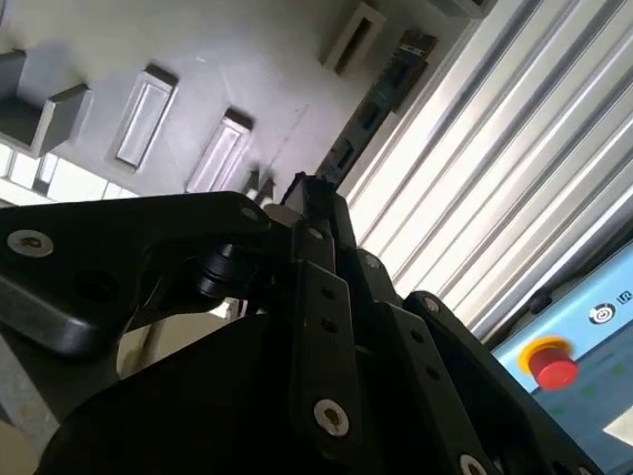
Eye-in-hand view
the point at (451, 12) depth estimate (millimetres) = 217
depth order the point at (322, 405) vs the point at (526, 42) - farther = point at (526, 42)
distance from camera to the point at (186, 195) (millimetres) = 101
